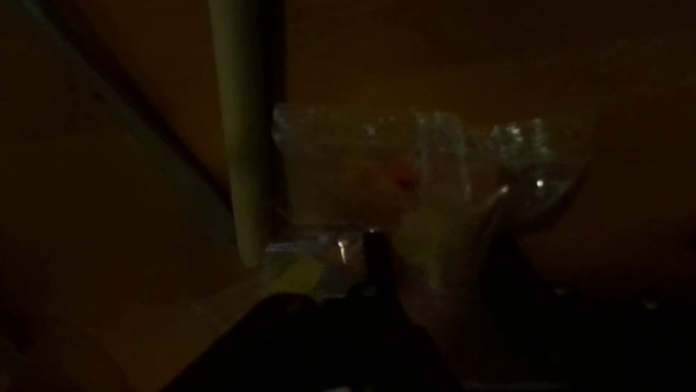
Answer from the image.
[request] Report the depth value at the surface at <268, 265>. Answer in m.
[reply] around 0.186 metres
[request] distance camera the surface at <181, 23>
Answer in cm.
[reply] around 13.9 centimetres
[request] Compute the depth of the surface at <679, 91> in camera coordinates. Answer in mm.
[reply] around 140 millimetres
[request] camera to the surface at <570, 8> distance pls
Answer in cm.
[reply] around 12.9 centimetres
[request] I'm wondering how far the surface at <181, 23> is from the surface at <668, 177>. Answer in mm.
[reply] around 145 millimetres
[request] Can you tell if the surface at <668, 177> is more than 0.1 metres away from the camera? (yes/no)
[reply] yes
